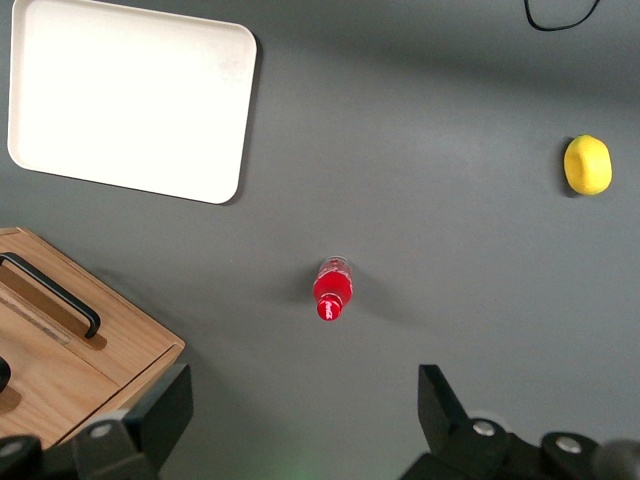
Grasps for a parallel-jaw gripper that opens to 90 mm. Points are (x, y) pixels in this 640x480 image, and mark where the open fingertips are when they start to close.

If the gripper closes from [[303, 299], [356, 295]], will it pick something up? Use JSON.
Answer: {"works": true}

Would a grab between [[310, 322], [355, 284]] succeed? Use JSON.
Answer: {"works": true}

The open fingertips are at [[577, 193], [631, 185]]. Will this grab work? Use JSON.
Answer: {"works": false, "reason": "slips"}

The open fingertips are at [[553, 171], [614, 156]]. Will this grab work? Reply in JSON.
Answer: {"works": true}

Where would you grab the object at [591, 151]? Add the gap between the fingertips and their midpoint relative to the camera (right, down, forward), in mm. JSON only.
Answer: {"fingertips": [[553, 173], [614, 157]], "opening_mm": 88, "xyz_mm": [380, -110, 560]}

